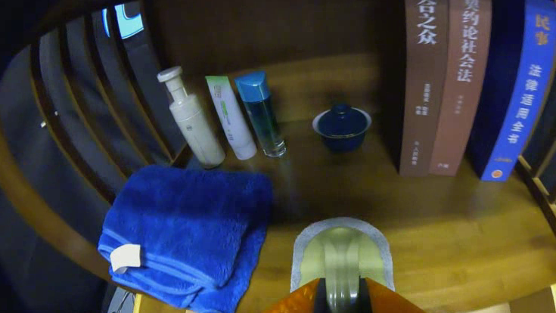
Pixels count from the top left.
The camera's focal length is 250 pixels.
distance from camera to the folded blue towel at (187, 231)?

218 millimeters

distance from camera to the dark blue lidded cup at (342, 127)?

306 millimeters

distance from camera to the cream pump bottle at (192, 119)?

334 millimeters

